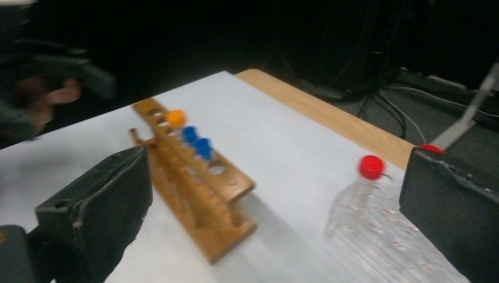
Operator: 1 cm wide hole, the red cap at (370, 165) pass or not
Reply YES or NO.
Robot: NO
